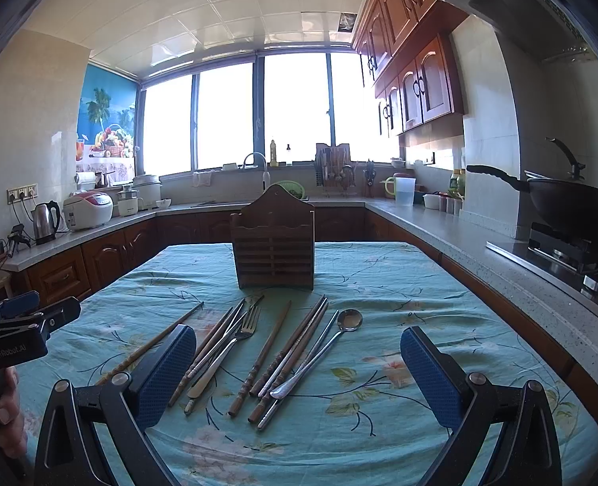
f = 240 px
Q1. Depth check: which is nearer the camera, the spot at pixel x=377, y=199 or the metal fork at x=241, y=331?
A1. The metal fork at x=241, y=331.

Q2. Can you tell how far the spoon at x=329, y=342 is from the camera? Use cm.
A2. ~25.9 cm.

Q3. The wooden utensil holder at x=273, y=245 — depth? Use cm.
A3. ~39.2 cm.

Q4. Depth estimate for the spot at pixel x=175, y=289, please. Use cm.
A4. ~40.2 cm.

Q5. At what distance from the camera does the spot at pixel x=445, y=434 appear? Use cm.
A5. ~12.1 cm.

Q6. Pick the nearer of the spot at pixel x=181, y=152 and the spot at pixel x=169, y=225.
A6. The spot at pixel x=169, y=225.

Q7. Pick the nearer of the spot at pixel x=470, y=137 and the spot at pixel x=429, y=135.
A7. The spot at pixel x=470, y=137.

